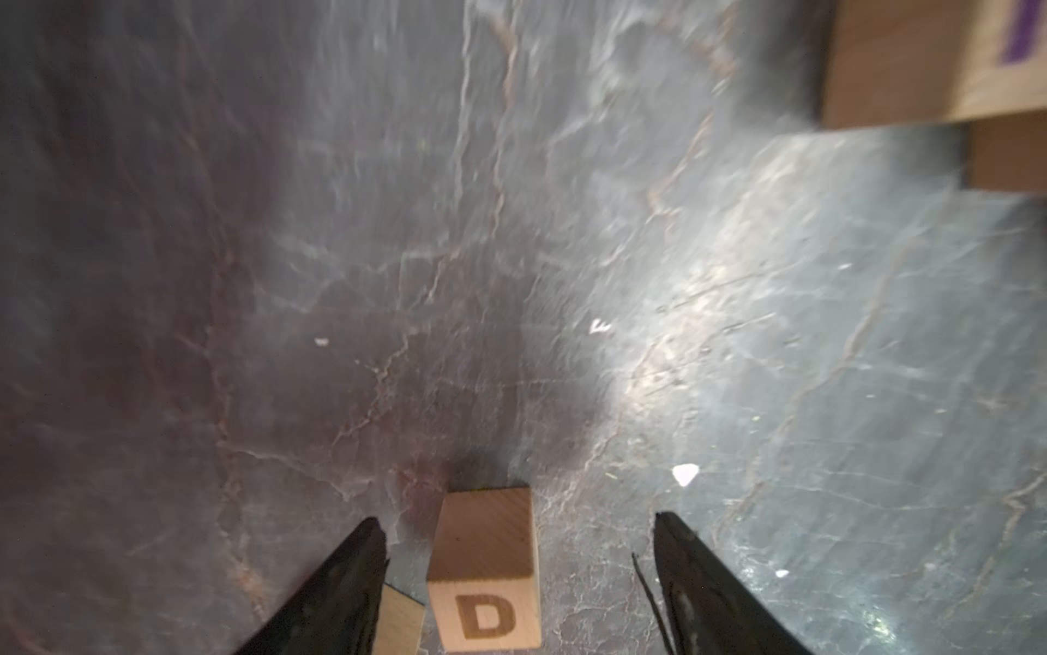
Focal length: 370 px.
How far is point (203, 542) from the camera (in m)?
0.136
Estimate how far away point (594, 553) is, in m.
0.137
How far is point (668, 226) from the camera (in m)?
0.095
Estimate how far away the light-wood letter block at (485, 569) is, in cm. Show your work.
True span ≈ 3.1 cm
Opposite edges: (427, 573), (537, 567)
Span in pixels = √((537 - 427)² + (573 - 567)²) = 110 px
Distance from the camera = focal length × true span / span in pixels = 370 × 3.1 / 110 = 10.4 cm
